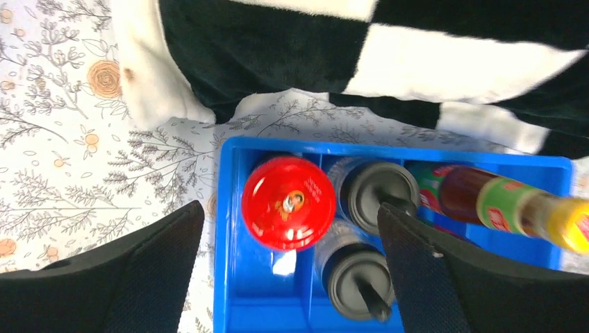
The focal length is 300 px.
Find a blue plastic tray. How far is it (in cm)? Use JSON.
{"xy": [271, 296], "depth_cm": 35.3}
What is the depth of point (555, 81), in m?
0.226
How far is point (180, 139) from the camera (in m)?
0.325
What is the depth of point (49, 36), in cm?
29.7
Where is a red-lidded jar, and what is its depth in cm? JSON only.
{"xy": [289, 193], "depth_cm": 20.4}
